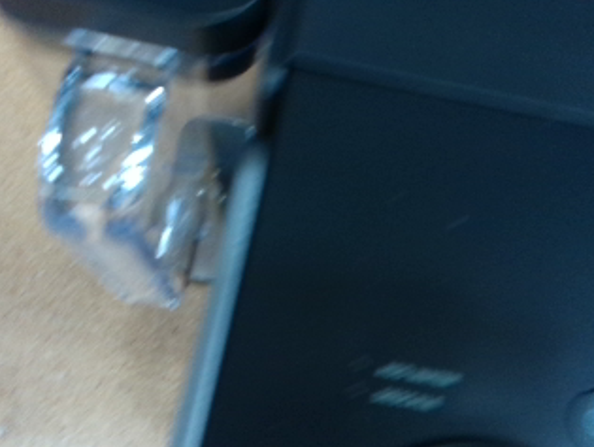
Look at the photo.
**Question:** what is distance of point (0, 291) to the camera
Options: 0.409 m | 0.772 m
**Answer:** 0.409 m

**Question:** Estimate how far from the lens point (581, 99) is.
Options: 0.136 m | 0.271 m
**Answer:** 0.136 m

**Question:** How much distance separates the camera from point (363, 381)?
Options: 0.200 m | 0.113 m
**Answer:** 0.113 m

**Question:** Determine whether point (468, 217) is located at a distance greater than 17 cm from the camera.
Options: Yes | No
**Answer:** No

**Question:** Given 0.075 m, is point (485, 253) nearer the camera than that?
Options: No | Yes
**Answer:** No

